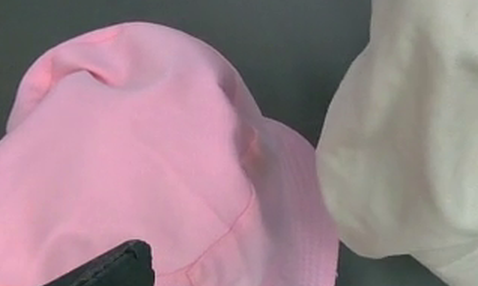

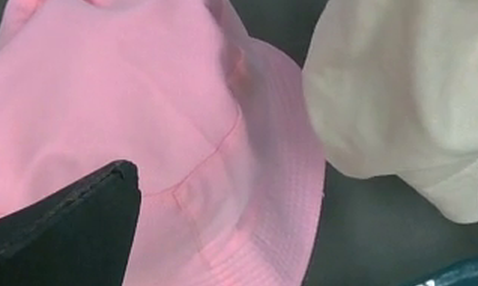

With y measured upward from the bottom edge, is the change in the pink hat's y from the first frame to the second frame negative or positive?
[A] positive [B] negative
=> A
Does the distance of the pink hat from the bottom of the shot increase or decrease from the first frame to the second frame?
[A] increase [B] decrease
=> A
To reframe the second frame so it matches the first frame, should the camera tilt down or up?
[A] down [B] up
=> B
